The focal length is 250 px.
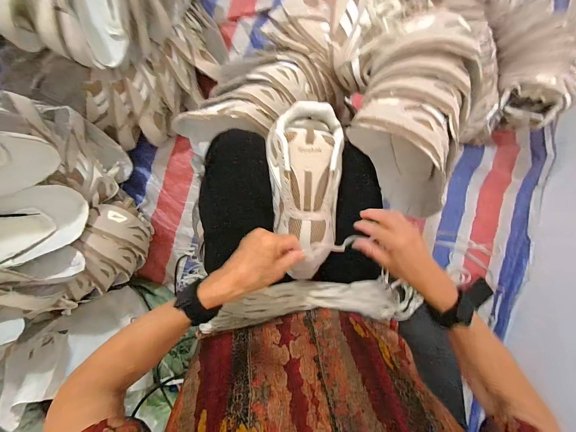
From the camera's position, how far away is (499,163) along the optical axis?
763mm

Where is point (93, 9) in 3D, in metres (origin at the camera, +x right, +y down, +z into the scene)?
(-0.432, -0.459, 0.560)

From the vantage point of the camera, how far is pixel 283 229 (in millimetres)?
416

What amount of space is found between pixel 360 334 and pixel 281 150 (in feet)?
0.90

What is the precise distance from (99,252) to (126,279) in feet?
0.31

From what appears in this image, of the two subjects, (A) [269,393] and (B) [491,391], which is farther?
(B) [491,391]

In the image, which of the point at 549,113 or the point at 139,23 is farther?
the point at 549,113

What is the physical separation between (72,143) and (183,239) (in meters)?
0.33

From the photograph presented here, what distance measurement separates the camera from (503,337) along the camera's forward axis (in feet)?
2.48

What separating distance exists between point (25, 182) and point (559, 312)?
1271mm

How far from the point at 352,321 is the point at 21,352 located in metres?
0.75

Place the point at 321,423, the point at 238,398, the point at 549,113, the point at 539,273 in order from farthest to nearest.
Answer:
1. the point at 539,273
2. the point at 549,113
3. the point at 238,398
4. the point at 321,423

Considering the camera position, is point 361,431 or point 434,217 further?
point 434,217

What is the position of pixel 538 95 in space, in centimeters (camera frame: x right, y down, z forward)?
(57.4, -27.7, 57.8)

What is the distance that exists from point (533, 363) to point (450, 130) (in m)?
0.83

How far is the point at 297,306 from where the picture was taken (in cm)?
40.5

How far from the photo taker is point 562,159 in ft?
2.30

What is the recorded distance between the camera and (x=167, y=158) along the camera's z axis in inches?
28.41

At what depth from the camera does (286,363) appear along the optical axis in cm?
28.5

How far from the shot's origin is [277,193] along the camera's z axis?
1.366 ft

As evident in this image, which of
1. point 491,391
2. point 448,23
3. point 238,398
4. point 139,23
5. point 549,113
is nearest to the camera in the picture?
point 238,398

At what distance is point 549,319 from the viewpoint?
70.1 centimetres

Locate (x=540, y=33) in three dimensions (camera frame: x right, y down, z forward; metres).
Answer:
(0.629, -0.454, 0.627)
